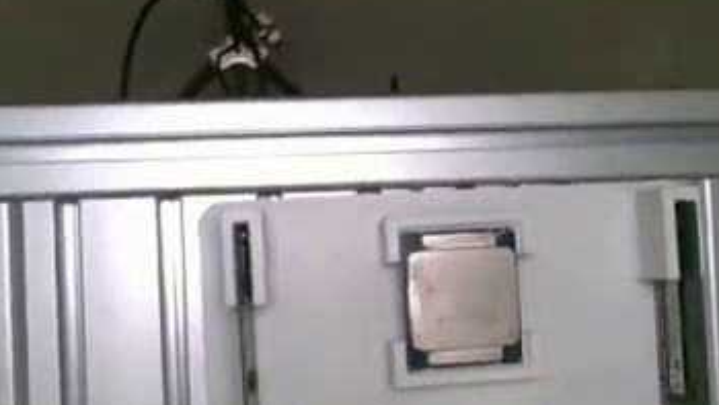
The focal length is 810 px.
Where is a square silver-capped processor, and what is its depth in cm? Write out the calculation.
Location: (463, 282)
Edge pixels: (459, 234), (466, 363)
Span in pixels = √((466 - 459)² + (363 - 234)²) = 129 px
True span ≈ 4.9 cm
Depth = focal length × true span / span in pixels = 810 × 4.9 / 129 = 30.8 cm
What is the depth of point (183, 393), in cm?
31.8
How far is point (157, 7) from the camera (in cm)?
119.1
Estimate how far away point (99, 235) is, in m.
0.32
